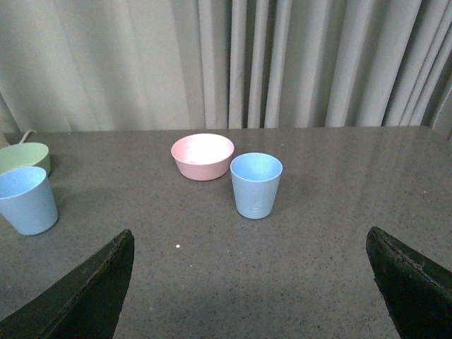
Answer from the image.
how long is the cup seen at (x=256, y=172)
10.3 cm
gripper aperture needed for the cup seen at (x=256, y=172)?
6.4 cm
